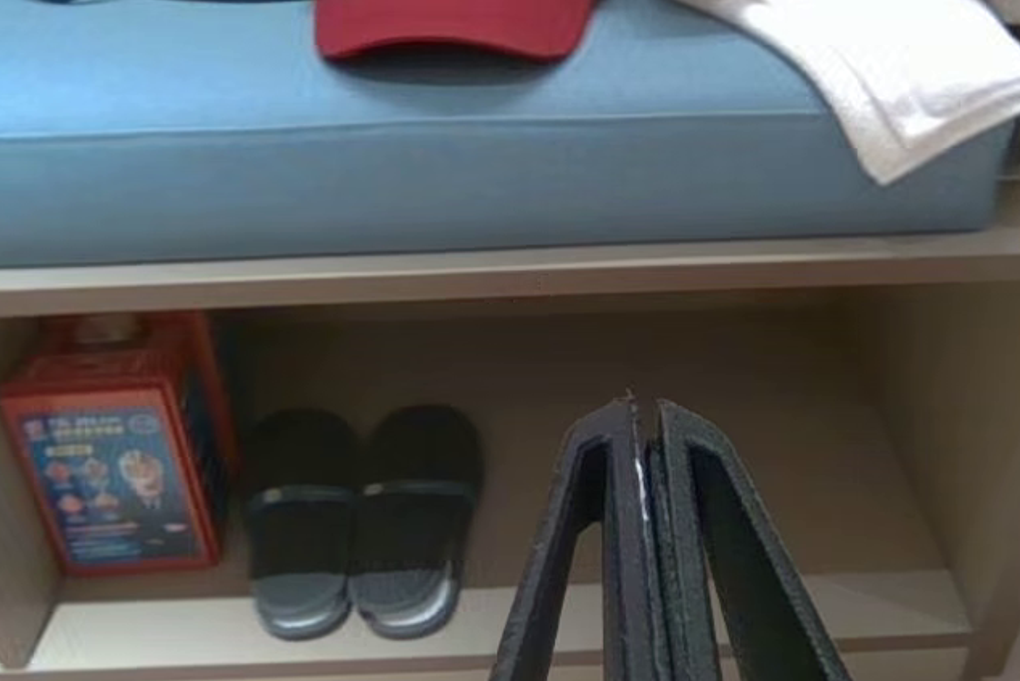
How wide does the slipper @ (x=301, y=443) measure in metres?
0.095

Please report the distance between the lens and the slipper @ (x=301, y=443). Answer in metres.
0.999

